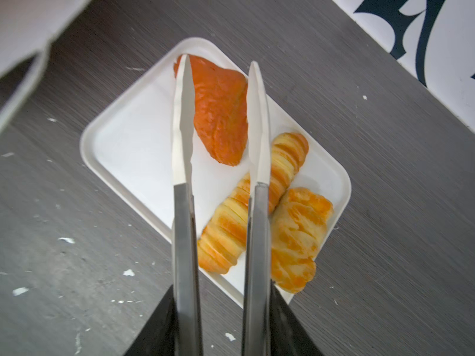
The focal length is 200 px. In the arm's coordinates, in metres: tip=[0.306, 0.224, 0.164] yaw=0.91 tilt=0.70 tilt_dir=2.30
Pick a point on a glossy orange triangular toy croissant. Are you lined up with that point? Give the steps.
Glossy orange triangular toy croissant: at (219, 117)
Where the gripper would land if lowered straight down: (204, 255)
Offset right in the image ≈ 0.014 m
Offset up in the image ≈ 0.144 m
Image right, in the arm's axes = (cos(yaw), sin(yaw)) = (cos(0.91), sin(0.91)) = (0.614, 0.790)
Image up, in the arm's axes = (-sin(yaw), cos(yaw)) = (-0.790, 0.614)
Move = offset right × image right + offset up × image up = 0.014 × (0.614, 0.790) + 0.144 × (-0.790, 0.614) = (-0.105, 0.099) m
Target = tip + move = (0.306, 0.224) + (-0.105, 0.099) = (0.201, 0.323) m
Distance to move = √((-0.105)² + 0.099²) = 0.144 m
Lined up (within 0.02 m)? 0.144 ≥ 0.02, so no
